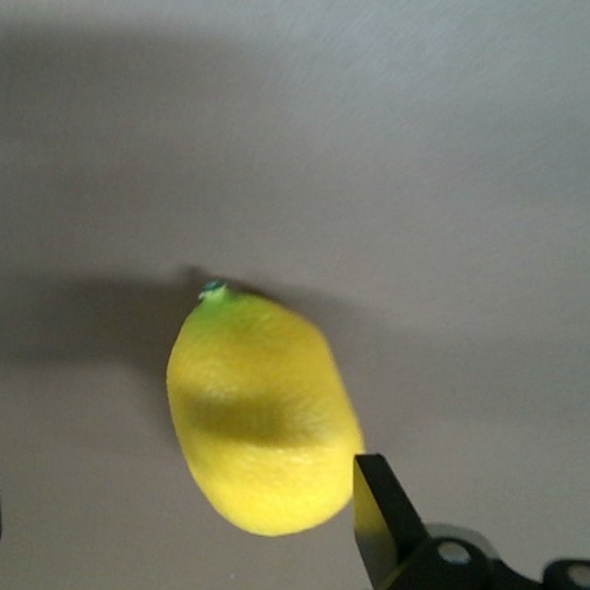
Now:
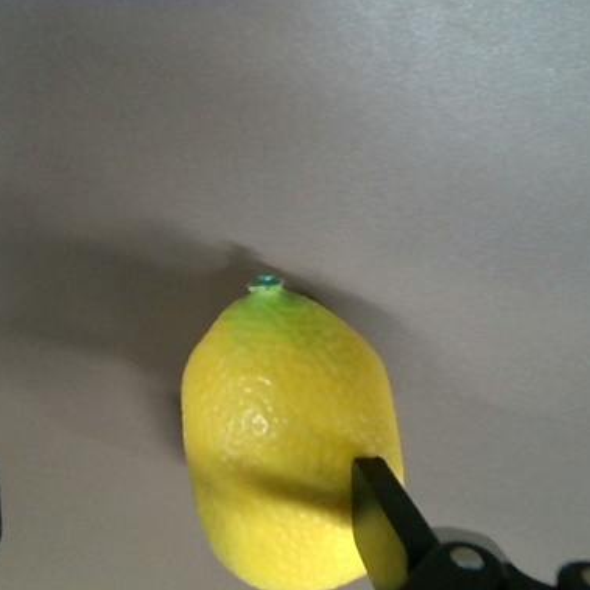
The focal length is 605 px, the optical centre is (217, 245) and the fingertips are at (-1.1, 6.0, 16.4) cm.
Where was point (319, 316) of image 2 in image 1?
[258, 306]
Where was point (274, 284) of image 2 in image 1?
[218, 287]
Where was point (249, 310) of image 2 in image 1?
[202, 312]
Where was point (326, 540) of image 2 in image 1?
[290, 479]
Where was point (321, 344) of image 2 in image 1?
[259, 327]
